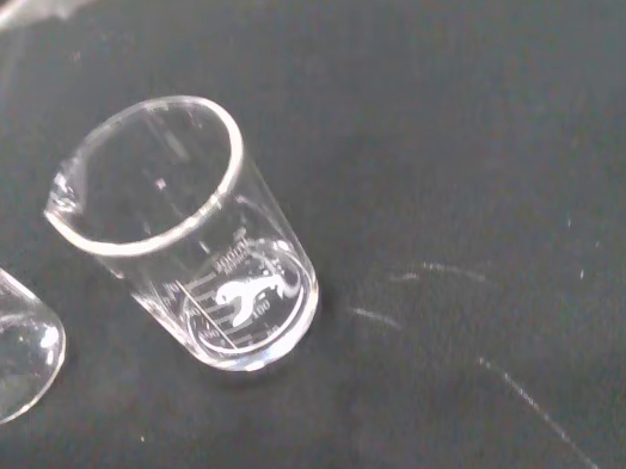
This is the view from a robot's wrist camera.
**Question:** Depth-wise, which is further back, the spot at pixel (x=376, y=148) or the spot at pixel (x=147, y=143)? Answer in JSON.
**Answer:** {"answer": "spot at pixel (x=376, y=148)"}

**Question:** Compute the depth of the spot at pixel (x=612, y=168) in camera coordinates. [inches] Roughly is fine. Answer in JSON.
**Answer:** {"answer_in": 12}

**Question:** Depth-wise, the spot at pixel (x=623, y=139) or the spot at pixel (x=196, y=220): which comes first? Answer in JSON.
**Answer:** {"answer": "spot at pixel (x=196, y=220)"}

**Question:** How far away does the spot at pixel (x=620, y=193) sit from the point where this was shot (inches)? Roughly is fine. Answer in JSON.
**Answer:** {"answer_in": 12}

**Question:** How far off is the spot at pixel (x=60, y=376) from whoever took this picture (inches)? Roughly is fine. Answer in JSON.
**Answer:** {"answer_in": 13}

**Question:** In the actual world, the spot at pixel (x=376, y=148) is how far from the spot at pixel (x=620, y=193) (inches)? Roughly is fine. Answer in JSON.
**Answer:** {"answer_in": 4}

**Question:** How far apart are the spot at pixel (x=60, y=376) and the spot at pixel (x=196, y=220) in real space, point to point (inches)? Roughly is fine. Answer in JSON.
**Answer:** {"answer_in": 6}

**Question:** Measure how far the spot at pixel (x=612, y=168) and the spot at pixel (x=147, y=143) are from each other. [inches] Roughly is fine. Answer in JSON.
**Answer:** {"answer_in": 7}

